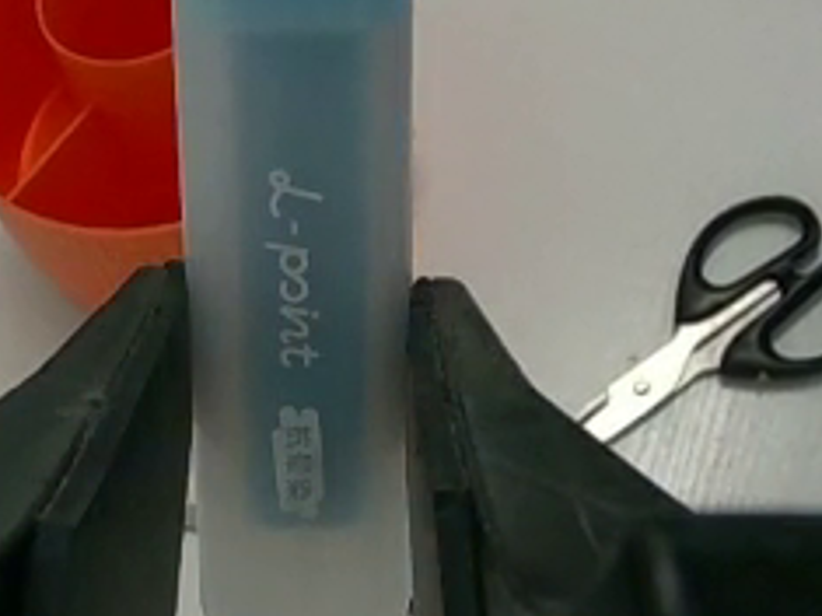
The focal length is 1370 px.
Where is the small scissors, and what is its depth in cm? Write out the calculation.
Position in the image: (732, 320)
Opposite edges: (697, 234), (742, 378)
Apparent size = √((742 − 697)² + (378 − 234)²) = 151 px
Physical size ≈ 5.2 cm
Distance = focal length × physical size / apparent size = 1370 × 5.2 / 151 = 47.2 cm
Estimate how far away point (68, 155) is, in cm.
42.3
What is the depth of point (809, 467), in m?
0.421
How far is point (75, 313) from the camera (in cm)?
49.5
